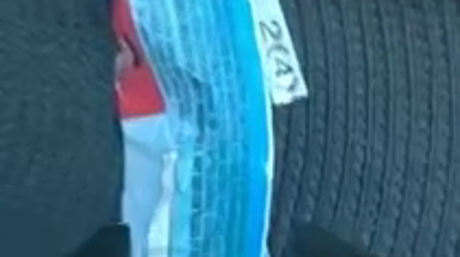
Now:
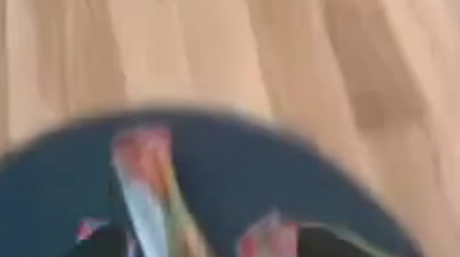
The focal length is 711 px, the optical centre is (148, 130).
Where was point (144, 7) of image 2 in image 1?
out of view
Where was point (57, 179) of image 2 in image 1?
out of view
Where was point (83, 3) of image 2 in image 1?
out of view
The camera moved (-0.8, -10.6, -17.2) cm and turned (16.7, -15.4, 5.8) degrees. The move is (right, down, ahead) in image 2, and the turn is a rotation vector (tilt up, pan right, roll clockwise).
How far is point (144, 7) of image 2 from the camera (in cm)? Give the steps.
Same point in image 1: out of view, so can't triangulate
Depth by eye ≈ 48.6 cm
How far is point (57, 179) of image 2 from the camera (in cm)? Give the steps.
Same point in image 1: out of view, so can't triangulate
Depth by eye ≈ 45.7 cm
